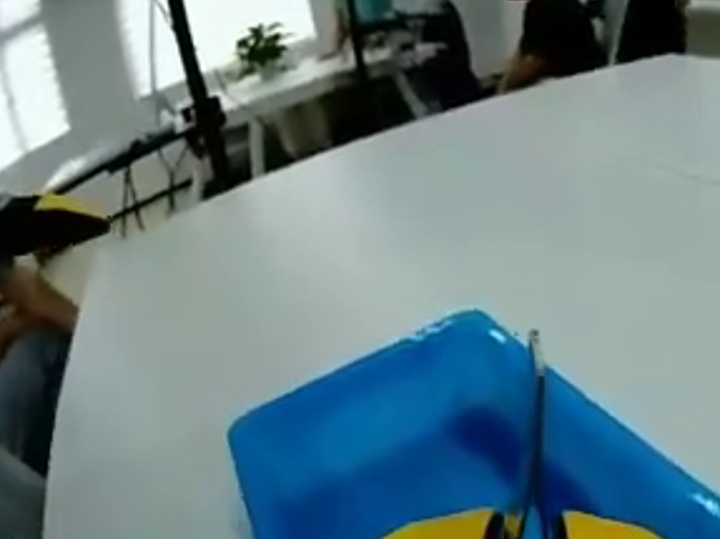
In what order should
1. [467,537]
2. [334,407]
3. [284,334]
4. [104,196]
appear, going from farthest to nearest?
[104,196] → [284,334] → [334,407] → [467,537]

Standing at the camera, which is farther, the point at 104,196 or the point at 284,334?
the point at 104,196

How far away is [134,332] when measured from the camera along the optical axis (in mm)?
451

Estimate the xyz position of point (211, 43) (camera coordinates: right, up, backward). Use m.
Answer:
(-1.253, 1.697, -3.808)

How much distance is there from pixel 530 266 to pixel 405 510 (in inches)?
8.00

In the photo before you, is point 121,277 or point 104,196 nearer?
point 121,277

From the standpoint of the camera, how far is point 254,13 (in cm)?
382.0

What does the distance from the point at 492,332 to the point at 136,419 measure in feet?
0.835

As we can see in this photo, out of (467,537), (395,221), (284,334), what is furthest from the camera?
(395,221)

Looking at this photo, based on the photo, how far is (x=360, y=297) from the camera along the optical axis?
38.5 cm

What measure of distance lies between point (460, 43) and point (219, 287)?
7.640 feet

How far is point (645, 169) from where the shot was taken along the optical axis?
0.441m

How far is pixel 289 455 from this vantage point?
0.715ft

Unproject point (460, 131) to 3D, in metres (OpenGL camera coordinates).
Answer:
(0.135, 0.193, -0.718)

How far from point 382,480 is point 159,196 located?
160.54 inches

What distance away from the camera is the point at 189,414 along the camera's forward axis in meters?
0.320

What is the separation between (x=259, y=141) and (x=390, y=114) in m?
0.596

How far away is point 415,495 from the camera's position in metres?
0.215

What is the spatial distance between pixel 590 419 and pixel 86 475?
0.302 metres

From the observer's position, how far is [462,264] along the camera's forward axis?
1.254 ft

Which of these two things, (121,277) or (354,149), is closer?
(121,277)

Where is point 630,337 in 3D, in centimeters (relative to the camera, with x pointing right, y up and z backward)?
(14.3, -3.8, -25.7)

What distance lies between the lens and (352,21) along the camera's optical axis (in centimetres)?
175.9
